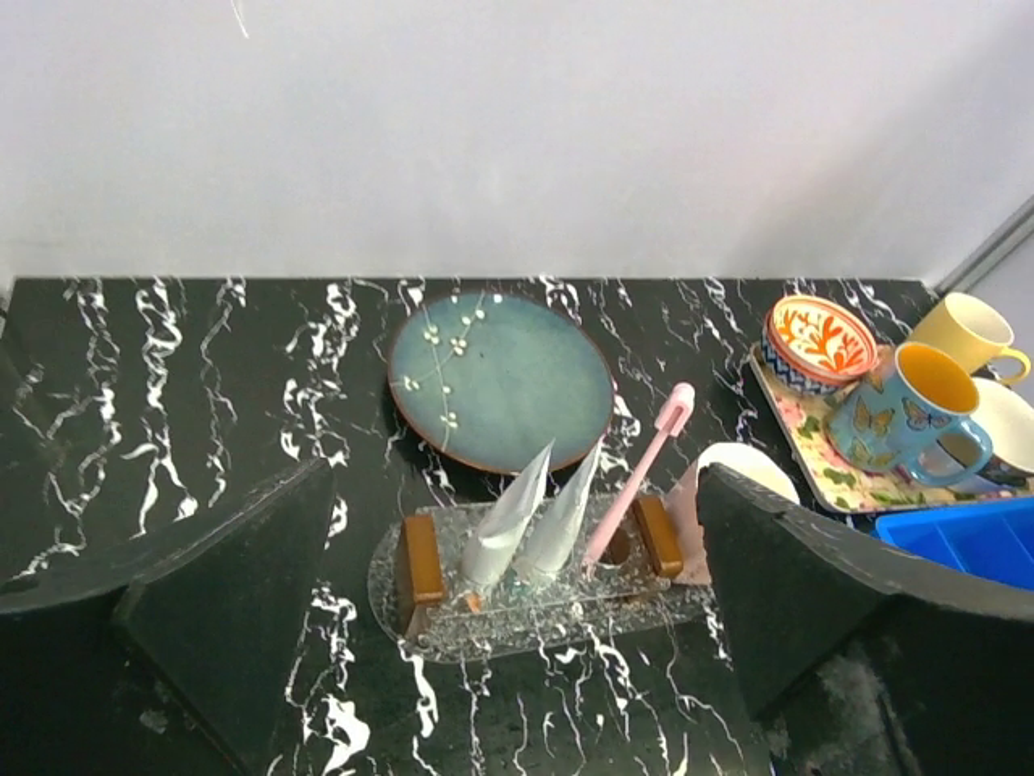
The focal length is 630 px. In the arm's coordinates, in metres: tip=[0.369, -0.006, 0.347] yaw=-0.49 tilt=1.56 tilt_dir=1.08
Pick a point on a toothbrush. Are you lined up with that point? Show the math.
Toothbrush: at (676, 411)
Going straight down, the gripper lands at: (393, 748)
Gap right in the picture ~ 0.129 m
Gap up in the picture ~ 0.148 m
Picture right, in the arm's axes = (cos(yaw), sin(yaw)) = (cos(-0.49), sin(-0.49)) = (0.882, -0.471)
Picture up, in the arm's axes = (-sin(yaw), cos(yaw)) = (0.471, 0.882)
Move = gap right * picture right + gap up * picture up = 0.129 * (0.882, -0.471) + 0.148 * (0.471, 0.882) = (0.183, 0.070) m
Target = tip + move = (0.369, -0.006) + (0.183, 0.070) = (0.552, 0.064) m
Distance to move = sqrt(0.183**2 + 0.070**2) = 0.196 m
Lined up (within 0.02 m)? 0.196 >= 0.02, so no
